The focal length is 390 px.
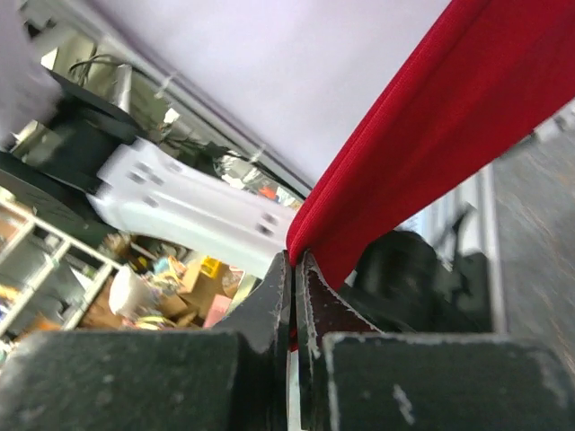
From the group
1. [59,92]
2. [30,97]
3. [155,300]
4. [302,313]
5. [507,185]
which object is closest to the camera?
[302,313]

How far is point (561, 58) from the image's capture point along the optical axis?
0.450ft

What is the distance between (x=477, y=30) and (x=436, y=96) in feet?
0.08

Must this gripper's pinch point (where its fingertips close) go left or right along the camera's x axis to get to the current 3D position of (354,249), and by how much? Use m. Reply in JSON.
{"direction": "right", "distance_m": 0.026}

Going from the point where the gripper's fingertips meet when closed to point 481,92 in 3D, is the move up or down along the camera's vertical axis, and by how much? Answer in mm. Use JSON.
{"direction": "up", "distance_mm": 63}

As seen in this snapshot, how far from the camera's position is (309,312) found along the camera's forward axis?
88 mm

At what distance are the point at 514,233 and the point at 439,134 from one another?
272 mm

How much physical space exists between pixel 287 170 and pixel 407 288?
40.0 centimetres

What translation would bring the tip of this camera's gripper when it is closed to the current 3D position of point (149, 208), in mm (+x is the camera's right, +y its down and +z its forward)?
(-101, -22, 130)

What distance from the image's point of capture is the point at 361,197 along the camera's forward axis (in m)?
0.15

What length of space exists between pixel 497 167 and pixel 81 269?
173.29 inches

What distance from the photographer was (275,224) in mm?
284

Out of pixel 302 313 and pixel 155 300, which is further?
pixel 155 300

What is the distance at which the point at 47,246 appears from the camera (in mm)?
4105

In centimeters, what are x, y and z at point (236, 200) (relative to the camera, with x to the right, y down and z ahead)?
(-3.7, -1.1, 28.9)

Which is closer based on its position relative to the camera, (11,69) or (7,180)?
(11,69)

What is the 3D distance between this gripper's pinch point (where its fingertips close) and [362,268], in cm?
13.8

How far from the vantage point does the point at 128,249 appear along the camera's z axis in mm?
4269

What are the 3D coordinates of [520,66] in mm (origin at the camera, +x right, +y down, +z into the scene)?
(85, -54, 138)

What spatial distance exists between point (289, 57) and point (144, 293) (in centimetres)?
200.9

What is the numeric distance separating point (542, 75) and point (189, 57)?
48.7 cm

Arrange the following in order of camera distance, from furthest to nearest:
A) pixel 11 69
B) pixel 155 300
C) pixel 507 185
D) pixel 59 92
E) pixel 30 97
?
pixel 155 300, pixel 507 185, pixel 59 92, pixel 30 97, pixel 11 69

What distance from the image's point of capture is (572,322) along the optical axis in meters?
0.28

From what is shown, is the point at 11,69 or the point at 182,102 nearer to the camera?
the point at 11,69

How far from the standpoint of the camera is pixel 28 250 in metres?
4.04

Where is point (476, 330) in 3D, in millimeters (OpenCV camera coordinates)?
(158, 97, 318)

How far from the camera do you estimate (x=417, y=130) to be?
0.478 feet
